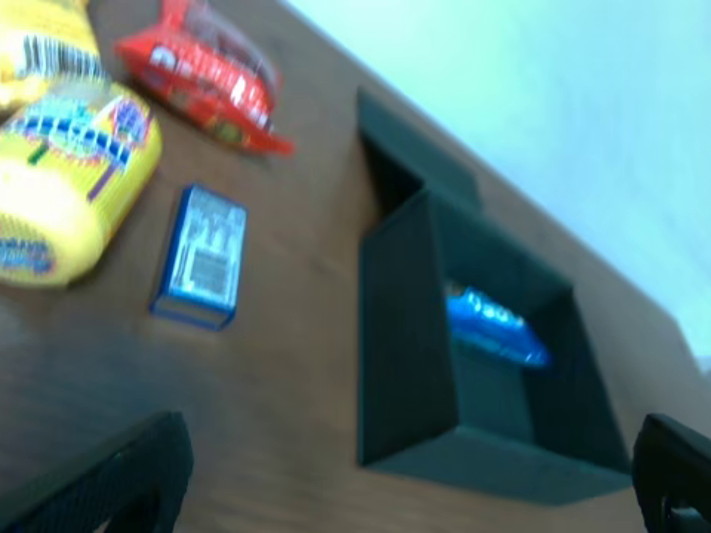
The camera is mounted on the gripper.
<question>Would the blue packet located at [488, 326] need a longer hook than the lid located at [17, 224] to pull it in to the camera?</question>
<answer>yes</answer>
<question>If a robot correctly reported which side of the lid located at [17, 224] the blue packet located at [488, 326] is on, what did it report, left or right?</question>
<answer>right</answer>
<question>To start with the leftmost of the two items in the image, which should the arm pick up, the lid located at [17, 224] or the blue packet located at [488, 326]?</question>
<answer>the lid</answer>
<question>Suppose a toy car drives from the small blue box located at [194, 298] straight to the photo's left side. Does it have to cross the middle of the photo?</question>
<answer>no</answer>
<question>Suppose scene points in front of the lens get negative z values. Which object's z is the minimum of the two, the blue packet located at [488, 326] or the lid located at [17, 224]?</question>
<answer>the blue packet</answer>
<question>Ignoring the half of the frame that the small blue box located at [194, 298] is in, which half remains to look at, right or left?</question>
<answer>right</answer>
